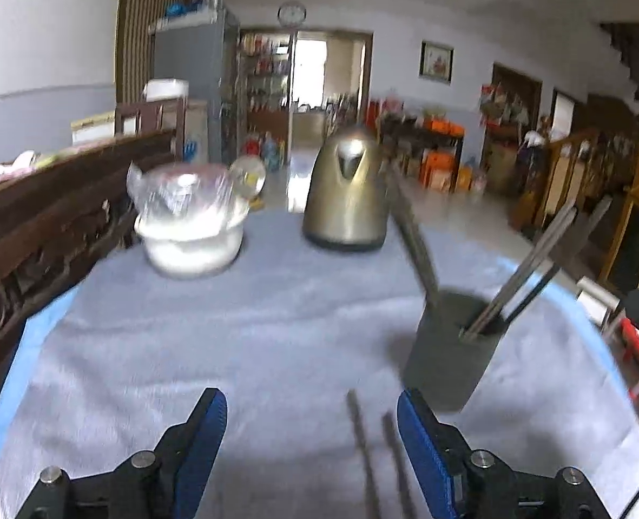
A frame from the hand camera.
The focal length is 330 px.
What distance is the spot at pixel <272, 75> from the camera at? [metres] Answer in a sentence. Answer: The distance from the camera to the spot at pixel <272, 75> comes out to 3.93 m.
What's the straight distance from the spot at pixel <510, 428> over to the spot at pixel <278, 146>? [metres] Answer in a sentence. Answer: Measured in 3D, the distance from the spot at pixel <510, 428> to the spot at pixel <278, 146> is 4.30 m.
So how far is the spot at pixel <530, 183> from the spot at pixel <272, 75>? [metres] Reply in plain English. Answer: Straight-line distance, the spot at pixel <530, 183> to the spot at pixel <272, 75>: 3.34 m.
The spot at pixel <473, 434> and the spot at pixel <311, 153>: which of them is farther from the lens? Answer in a sentence. Answer: Ranking the spot at pixel <473, 434> and the spot at pixel <311, 153> by depth, the farther comes out as the spot at pixel <311, 153>.
Can you measure the spot at pixel <473, 434> to the spot at pixel <311, 153>? [metres] Answer in a sentence. Answer: The distance from the spot at pixel <473, 434> to the spot at pixel <311, 153> is 4.73 m.
The spot at pixel <530, 183> — depth? [metres] Answer in a sentence. Answer: The camera is separated from the spot at pixel <530, 183> by 2.72 m.
